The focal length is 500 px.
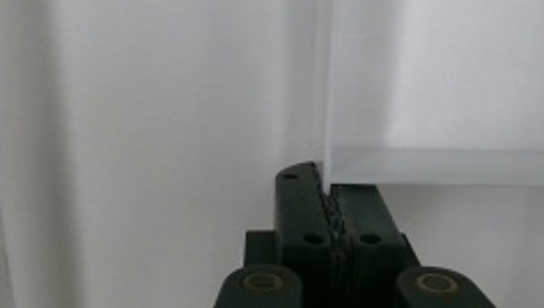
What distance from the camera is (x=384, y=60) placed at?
17.0cm

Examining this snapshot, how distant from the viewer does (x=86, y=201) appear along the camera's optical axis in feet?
0.616

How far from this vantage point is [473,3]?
167 millimetres

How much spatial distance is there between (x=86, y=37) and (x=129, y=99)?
0.085ft

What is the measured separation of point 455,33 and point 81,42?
0.424 ft

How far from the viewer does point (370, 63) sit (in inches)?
6.72

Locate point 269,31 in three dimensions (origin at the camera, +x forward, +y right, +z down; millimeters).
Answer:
(173, -1, -42)

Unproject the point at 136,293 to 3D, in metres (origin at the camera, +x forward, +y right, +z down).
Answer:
(0.193, -0.053, 0.054)

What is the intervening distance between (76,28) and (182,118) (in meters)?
0.048

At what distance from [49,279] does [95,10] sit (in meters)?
0.104

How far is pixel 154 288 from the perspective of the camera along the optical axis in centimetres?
19.2

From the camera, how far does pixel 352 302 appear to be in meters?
0.082

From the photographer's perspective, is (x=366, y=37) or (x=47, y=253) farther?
(x=47, y=253)

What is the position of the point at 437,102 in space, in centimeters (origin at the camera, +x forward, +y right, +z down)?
(17.1, 5.7, -1.7)

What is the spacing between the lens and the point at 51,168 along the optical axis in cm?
18.6

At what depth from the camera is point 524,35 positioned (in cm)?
16.8

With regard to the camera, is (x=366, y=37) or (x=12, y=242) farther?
(x=12, y=242)

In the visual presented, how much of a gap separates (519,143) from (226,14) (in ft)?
0.365

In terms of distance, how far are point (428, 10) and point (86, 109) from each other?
12.4cm

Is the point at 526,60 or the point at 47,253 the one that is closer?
the point at 526,60

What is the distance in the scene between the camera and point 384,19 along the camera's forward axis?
169 mm
